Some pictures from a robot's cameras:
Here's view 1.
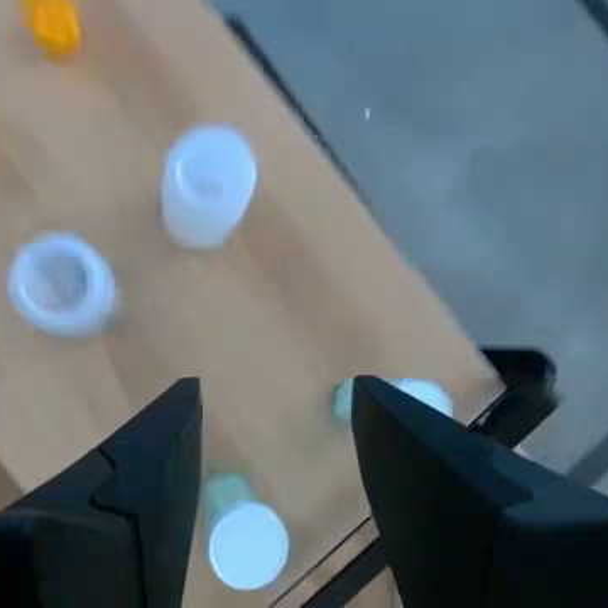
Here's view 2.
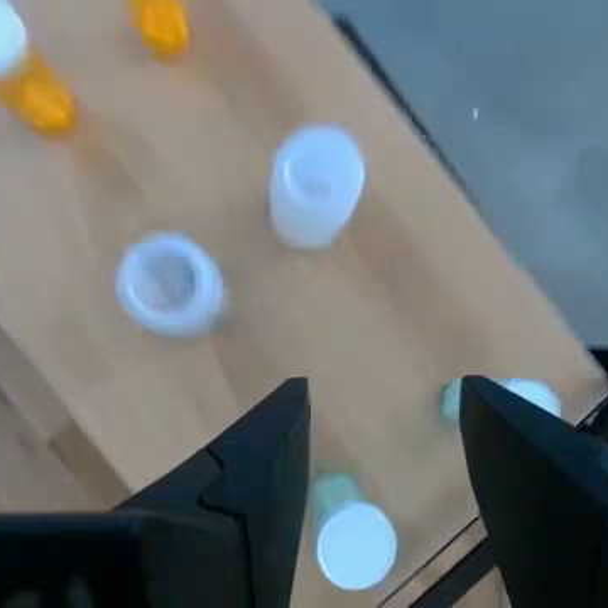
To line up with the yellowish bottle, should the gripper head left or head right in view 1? Left
